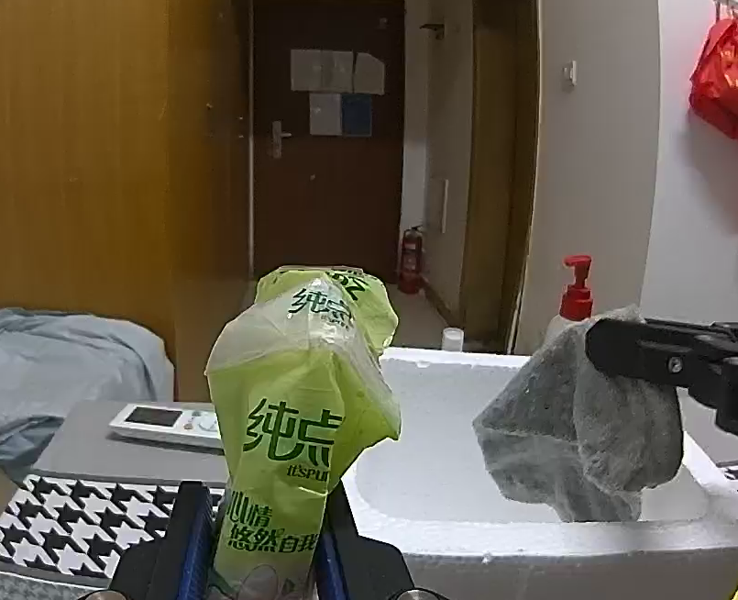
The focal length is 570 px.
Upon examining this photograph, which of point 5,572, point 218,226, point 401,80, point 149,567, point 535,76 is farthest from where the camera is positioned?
point 401,80

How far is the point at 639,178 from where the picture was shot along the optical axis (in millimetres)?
1453

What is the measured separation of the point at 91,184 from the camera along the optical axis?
1.309m

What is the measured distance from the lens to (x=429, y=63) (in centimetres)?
369.6

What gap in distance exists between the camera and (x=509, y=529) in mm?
166

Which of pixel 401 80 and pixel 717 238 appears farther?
pixel 401 80

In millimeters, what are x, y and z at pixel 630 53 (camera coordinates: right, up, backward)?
(795, 721, -1426)

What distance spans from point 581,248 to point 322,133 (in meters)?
2.439

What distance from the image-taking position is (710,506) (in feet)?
0.598

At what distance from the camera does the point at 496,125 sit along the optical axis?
9.154 ft

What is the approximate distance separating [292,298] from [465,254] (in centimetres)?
297.6

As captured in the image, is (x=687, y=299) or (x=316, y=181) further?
(x=316, y=181)

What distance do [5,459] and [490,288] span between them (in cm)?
252.7

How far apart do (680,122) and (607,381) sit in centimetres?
148.2

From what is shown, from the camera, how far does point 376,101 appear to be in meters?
3.788

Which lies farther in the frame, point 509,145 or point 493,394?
point 509,145

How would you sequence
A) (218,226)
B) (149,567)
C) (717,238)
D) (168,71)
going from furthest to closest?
(218,226) > (717,238) > (168,71) > (149,567)

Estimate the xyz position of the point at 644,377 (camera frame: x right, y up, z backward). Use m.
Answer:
(0.095, -0.024, -0.175)

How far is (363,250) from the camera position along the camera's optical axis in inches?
160.05

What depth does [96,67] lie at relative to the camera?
1225mm

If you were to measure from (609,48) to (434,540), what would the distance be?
179.0 centimetres

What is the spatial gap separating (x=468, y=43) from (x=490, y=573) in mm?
3140

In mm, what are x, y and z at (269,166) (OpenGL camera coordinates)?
(-670, 934, -3816)
